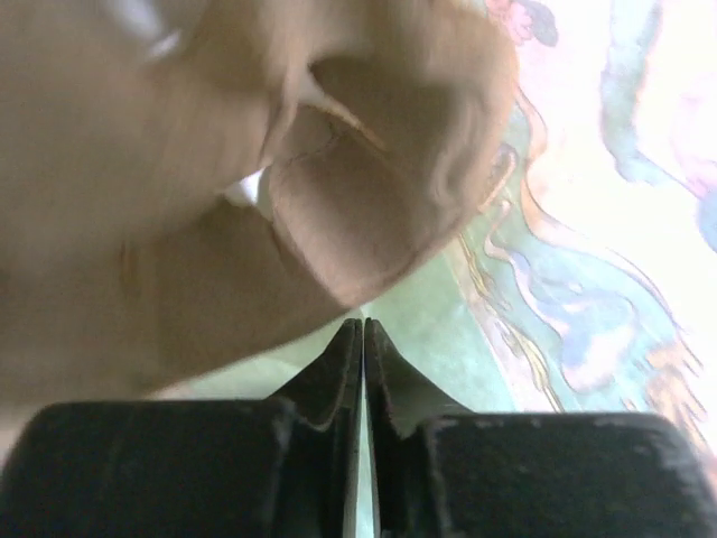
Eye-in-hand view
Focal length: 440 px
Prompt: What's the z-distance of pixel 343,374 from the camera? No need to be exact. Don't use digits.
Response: ninety-four millimetres

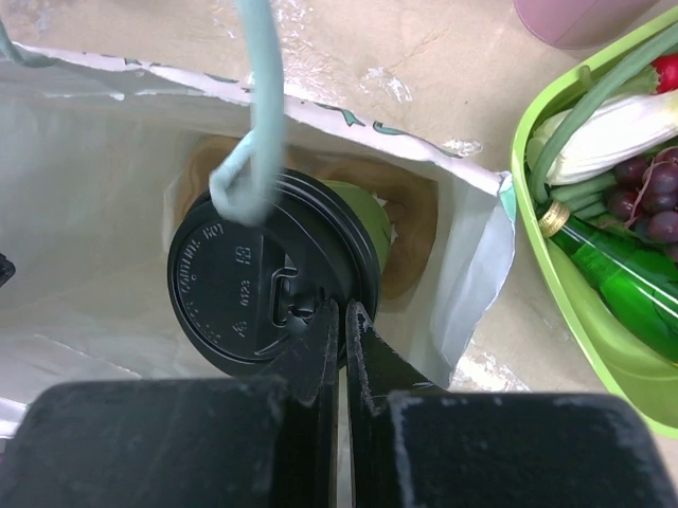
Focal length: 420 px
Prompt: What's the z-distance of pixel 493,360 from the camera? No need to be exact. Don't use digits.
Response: three hundred eighty-one millimetres

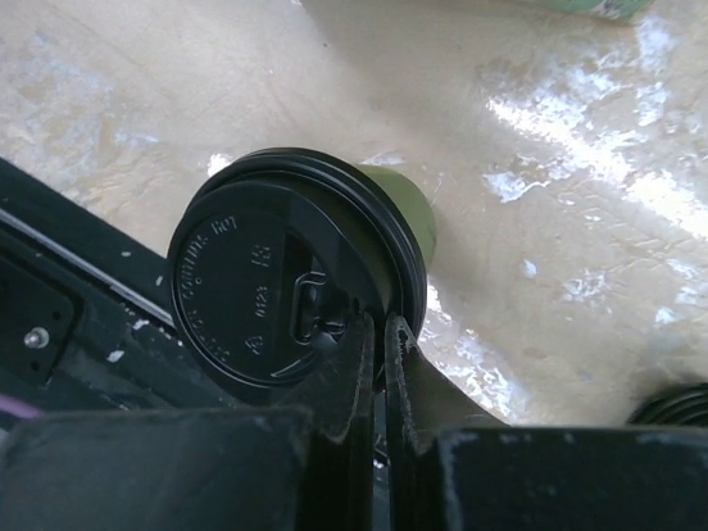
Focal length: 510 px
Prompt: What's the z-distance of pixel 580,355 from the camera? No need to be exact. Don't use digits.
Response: two hundred seventy-eight millimetres

